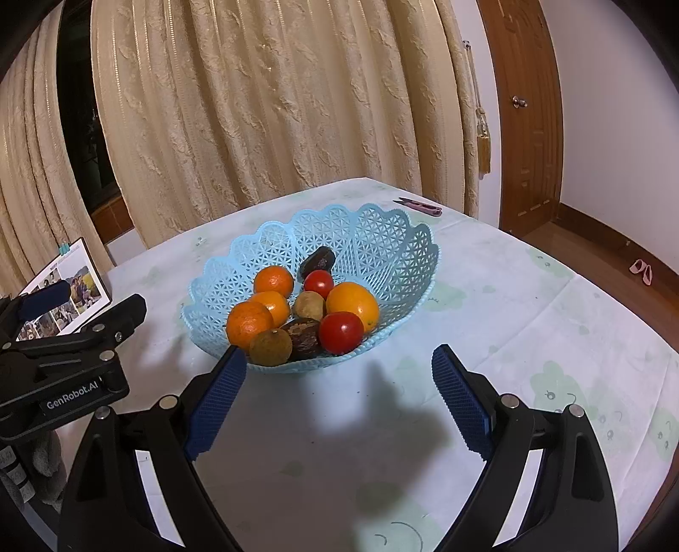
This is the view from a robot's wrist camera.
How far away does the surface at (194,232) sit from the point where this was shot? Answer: approximately 462 millimeters
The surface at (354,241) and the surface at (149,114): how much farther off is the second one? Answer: approximately 168 millimeters
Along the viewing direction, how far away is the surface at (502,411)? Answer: approximately 61 millimeters
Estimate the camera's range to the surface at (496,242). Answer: approximately 268 millimeters
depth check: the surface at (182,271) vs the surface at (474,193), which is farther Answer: the surface at (474,193)
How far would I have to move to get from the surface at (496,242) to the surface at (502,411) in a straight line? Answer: approximately 263 millimeters
